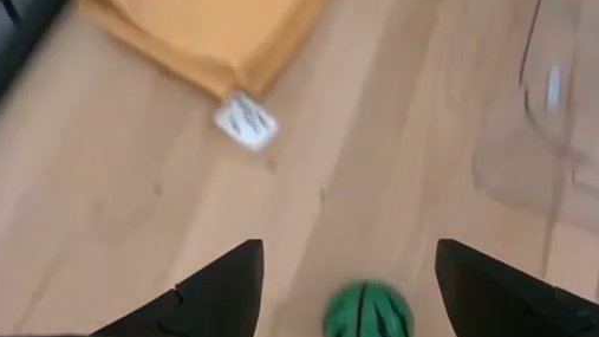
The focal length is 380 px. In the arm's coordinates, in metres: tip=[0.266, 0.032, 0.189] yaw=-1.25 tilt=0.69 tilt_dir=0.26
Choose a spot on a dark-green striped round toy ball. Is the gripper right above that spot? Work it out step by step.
Dark-green striped round toy ball: at (369, 315)
Where the gripper would land: (318, 303)
Gap right in the picture ~ 0.030 m
Gap up in the picture ~ -0.011 m
Picture right, in the arm's axes = (cos(yaw), sin(yaw)) = (cos(-1.25), sin(-1.25)) = (0.315, -0.949)
Picture up, in the arm's axes = (-sin(yaw), cos(yaw)) = (0.949, 0.315)
Move = gap right * picture right + gap up * picture up = 0.030 * (0.315, -0.949) + (-0.011) * (0.949, 0.315) = (-0.001, -0.032) m
New position = tip + move = (0.266, 0.032) + (-0.001, -0.032) = (0.265, 0.000) m
Length of the move = sqrt((-0.001)**2 + (-0.032)**2) = 0.032 m
Lined up (within 0.02 m)? 0.032 >= 0.02, so no
